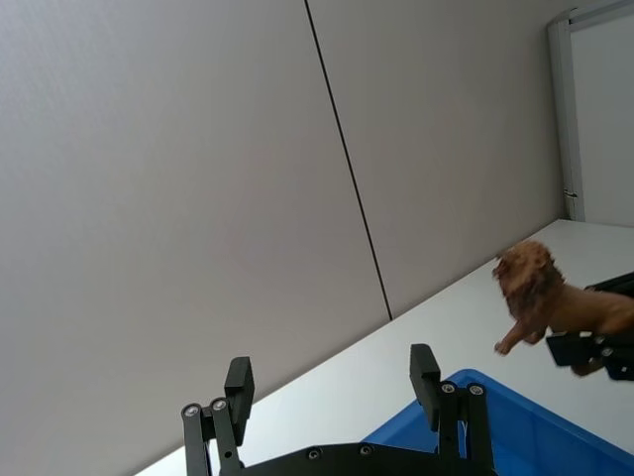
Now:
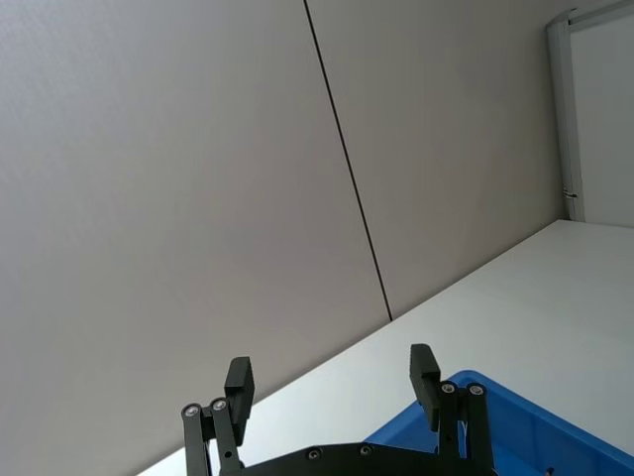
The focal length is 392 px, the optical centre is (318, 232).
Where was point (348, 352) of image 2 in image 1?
[348, 352]
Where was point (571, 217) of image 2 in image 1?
[571, 217]
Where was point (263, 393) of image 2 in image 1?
[262, 392]
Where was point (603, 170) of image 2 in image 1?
[603, 169]
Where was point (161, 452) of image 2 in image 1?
[161, 452]
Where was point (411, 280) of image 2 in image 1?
[411, 279]
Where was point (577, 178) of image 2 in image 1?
[577, 177]
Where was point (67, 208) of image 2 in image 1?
[67, 207]
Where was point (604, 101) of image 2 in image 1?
[604, 101]
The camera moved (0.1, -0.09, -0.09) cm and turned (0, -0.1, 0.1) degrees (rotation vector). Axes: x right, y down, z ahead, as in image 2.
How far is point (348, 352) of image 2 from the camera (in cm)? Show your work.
Match in image 1: (348, 352)
Lens distortion: small
Corrected for the turn = (348, 352) rotated by (0, 0.1, -0.1) degrees = (349, 352)
Parallax in x = 349 - 348 = 1 px, too small to triangulate
Depth: about 56.1 cm
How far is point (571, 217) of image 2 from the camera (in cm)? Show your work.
Match in image 1: (571, 217)
Lens distortion: small
Corrected for the turn = (571, 217) rotated by (0, 0.1, -0.1) degrees = (572, 217)
Parallax in x = 572 - 571 = 1 px, too small to triangulate
Depth: about 74.6 cm
